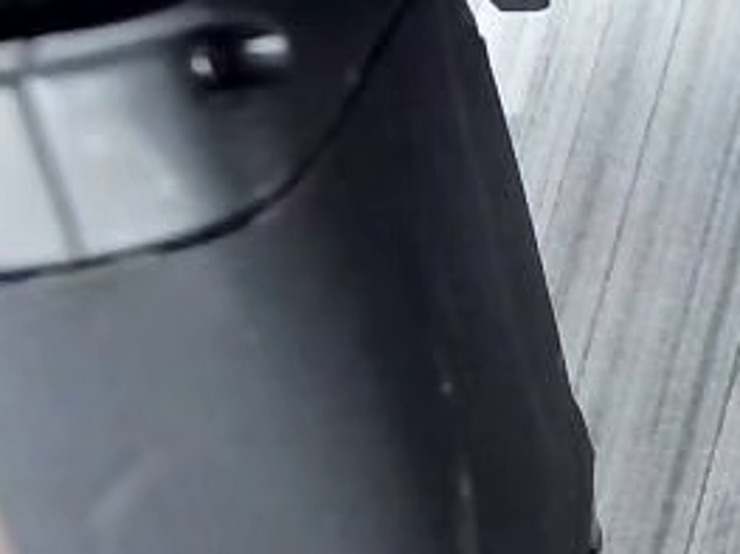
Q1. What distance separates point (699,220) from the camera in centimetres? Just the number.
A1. 61.4

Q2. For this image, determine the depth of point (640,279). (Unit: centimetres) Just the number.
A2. 64.7

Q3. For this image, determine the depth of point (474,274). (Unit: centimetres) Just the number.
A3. 6.6

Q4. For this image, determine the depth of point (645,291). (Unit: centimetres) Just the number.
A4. 64.4

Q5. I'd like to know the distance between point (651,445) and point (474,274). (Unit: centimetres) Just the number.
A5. 62.3

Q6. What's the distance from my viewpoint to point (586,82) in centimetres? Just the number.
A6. 67.9

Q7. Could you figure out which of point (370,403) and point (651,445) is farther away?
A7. point (651,445)

